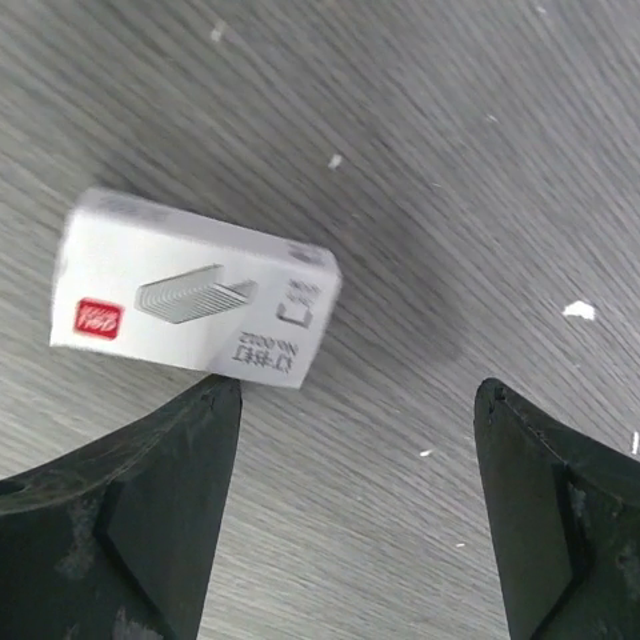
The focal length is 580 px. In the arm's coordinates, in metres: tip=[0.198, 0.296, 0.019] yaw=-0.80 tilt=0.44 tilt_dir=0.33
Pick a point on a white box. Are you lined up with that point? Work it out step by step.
White box: pixel (187, 292)
Going straight down, the gripper lands at: (348, 368)
Offset right in the image: about -0.037 m
Offset up in the image: about 0.035 m
Image right, in the arm's axes = (cos(yaw), sin(yaw)) = (cos(-0.80), sin(-0.80)) = (0.697, -0.717)
Image up, in the arm's axes = (-sin(yaw), cos(yaw)) = (0.717, 0.697)
Move = offset right * image right + offset up * image up = -0.037 * (0.697, -0.717) + 0.035 * (0.717, 0.697) = (-0.001, 0.051) m
Target = tip + move = (0.198, 0.296) + (-0.001, 0.051) = (0.197, 0.347) m
Distance to move = sqrt((-0.001)^2 + 0.051^2) = 0.051 m
Lined up (within 0.02 m)? 0.051 >= 0.02, so no
